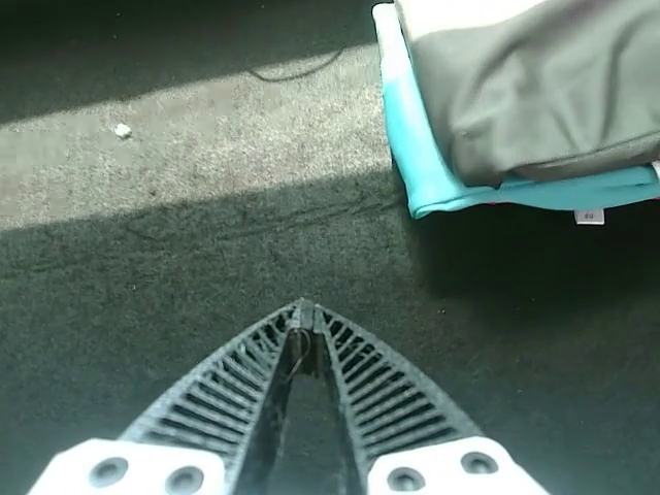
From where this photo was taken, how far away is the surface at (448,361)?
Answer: 10.3 in.
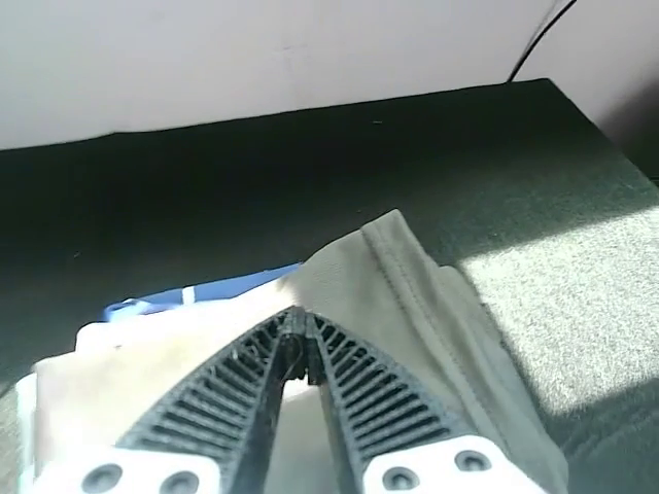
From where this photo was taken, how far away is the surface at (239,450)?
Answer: 3.3 in.
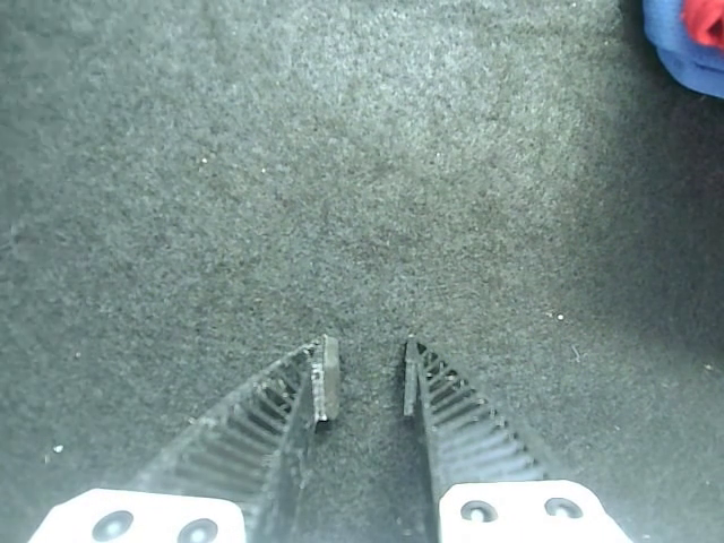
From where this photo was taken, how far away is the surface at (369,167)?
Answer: 5.1 in.
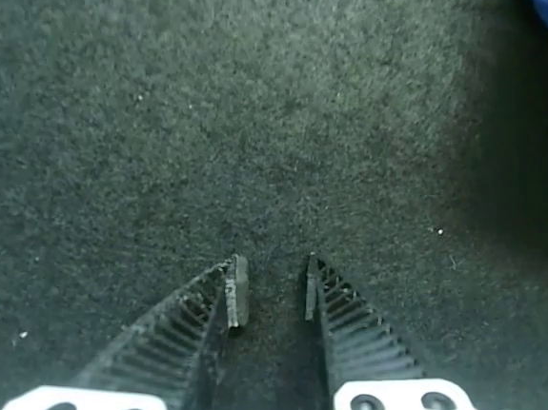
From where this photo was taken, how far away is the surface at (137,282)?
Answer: 4.9 in.
